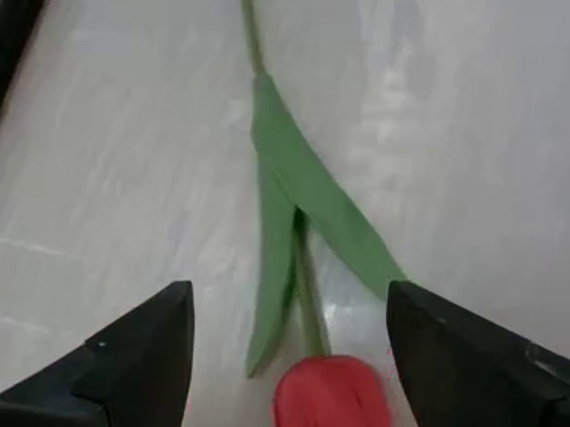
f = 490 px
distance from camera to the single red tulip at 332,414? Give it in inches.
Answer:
5.4
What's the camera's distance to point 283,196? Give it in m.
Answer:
0.173
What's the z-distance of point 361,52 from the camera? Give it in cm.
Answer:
18.5
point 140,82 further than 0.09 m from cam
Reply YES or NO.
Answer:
YES
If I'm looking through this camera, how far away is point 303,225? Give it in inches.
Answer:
6.7
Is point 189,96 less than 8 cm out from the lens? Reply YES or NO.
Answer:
NO
